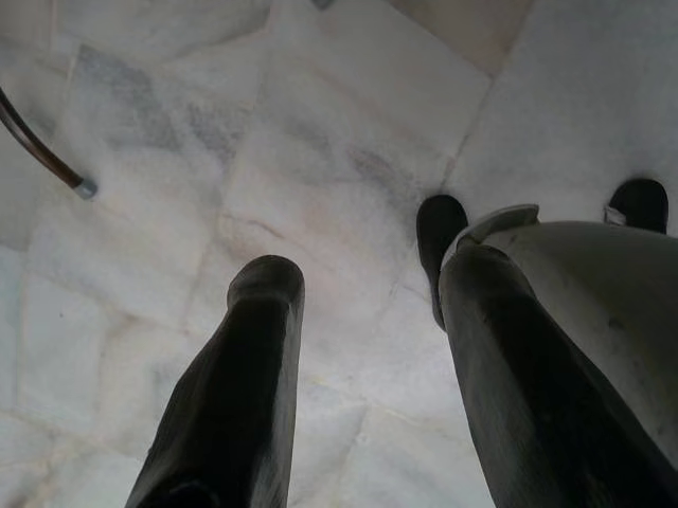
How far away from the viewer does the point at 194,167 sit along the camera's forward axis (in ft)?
1.875

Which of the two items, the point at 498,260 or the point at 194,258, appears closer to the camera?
the point at 498,260

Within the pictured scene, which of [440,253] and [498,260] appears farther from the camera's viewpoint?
[440,253]

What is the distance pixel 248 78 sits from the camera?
1.779ft

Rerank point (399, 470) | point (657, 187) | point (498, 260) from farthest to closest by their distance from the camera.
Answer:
point (399, 470) → point (657, 187) → point (498, 260)

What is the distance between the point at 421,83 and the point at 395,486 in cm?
56.2

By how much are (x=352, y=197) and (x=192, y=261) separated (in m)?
0.241

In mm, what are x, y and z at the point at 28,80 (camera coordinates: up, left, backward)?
(229, 421, -567)

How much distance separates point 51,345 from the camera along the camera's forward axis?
0.639m

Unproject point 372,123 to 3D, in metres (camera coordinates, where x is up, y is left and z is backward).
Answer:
(0.162, -0.038, -0.539)

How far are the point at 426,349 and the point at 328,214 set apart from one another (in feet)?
0.747

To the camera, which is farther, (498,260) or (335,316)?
(335,316)

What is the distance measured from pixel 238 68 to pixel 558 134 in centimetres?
40.6

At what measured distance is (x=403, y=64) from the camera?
0.522m

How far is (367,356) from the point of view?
1.953 ft

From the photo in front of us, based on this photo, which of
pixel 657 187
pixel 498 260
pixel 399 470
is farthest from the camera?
pixel 399 470

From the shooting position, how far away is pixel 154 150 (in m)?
0.572

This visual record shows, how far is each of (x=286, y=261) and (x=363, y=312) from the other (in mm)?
494

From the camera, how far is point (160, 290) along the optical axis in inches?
23.93

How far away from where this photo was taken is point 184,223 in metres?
0.587

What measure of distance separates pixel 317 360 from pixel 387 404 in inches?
4.63

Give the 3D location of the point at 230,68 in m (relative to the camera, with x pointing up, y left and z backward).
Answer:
(0.234, 0.143, -0.542)

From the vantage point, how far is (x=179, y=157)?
0.570 m
